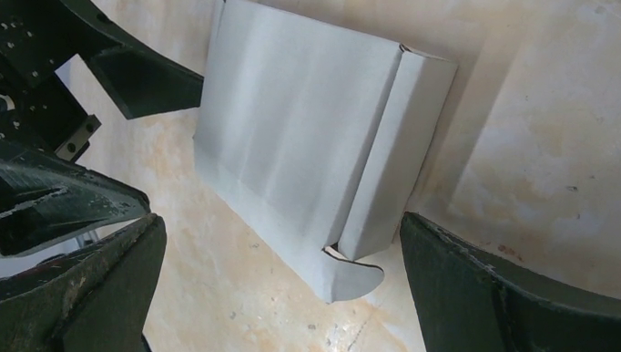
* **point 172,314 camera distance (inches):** 14.2
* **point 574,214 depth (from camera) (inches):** 4.7
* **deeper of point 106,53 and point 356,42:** point 106,53
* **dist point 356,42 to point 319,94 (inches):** 1.0
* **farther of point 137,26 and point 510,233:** point 137,26
